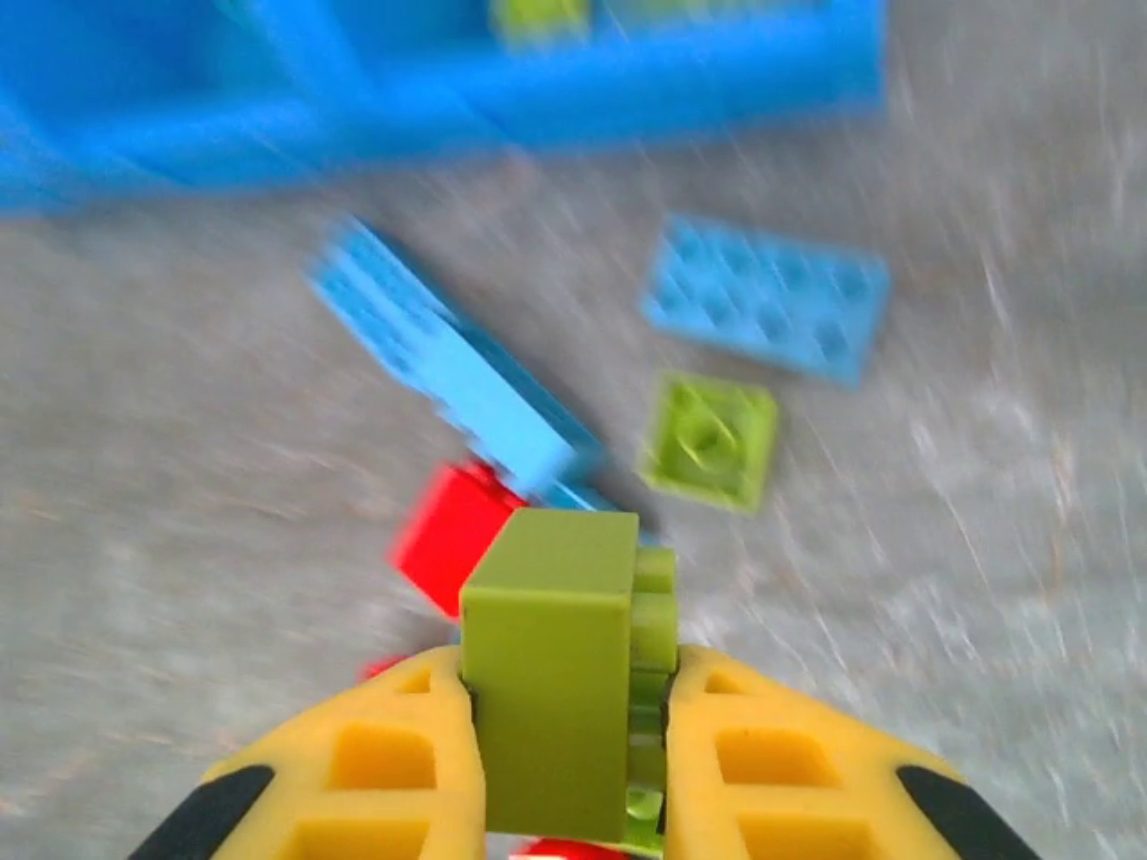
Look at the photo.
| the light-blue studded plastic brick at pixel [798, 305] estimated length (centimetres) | 6.6 |
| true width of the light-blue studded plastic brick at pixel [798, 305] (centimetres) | 3.4 |
